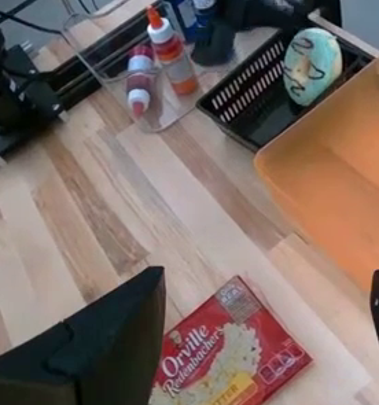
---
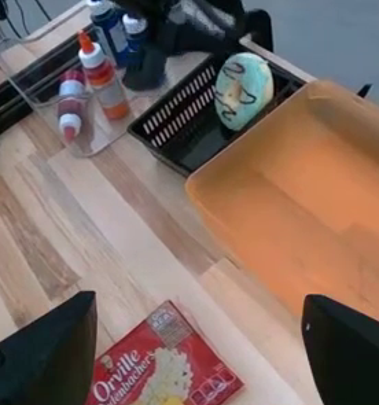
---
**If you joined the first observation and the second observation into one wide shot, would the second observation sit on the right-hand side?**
yes

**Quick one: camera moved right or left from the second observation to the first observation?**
left

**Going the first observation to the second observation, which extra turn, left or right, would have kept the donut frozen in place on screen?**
left

